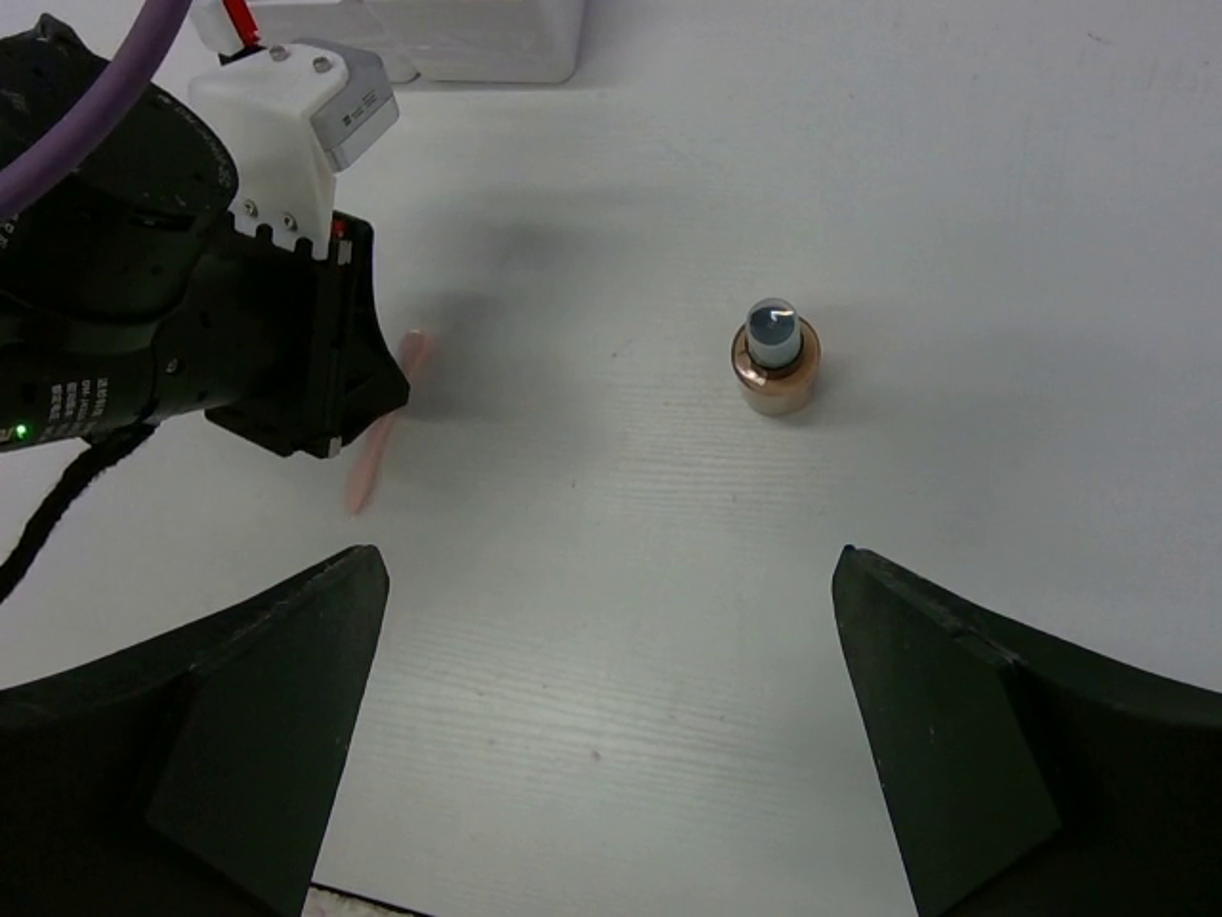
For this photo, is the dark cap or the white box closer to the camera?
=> Of the dark cap and the white box, the lower depth value goes to the dark cap.
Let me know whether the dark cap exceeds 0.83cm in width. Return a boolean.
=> True
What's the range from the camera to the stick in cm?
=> The distance between the camera and the stick comes out to 40.5cm.
